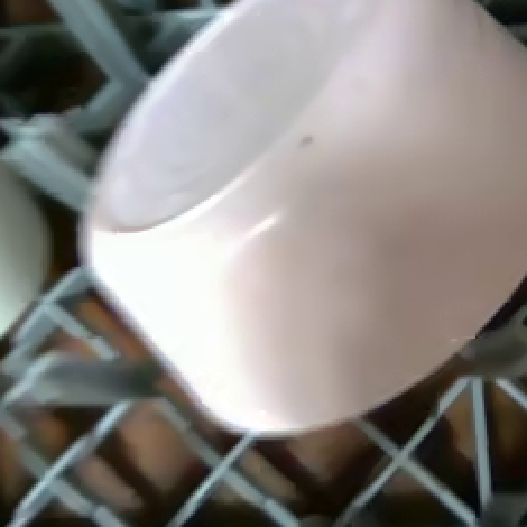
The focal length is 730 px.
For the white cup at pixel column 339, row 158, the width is 96 millimeters.
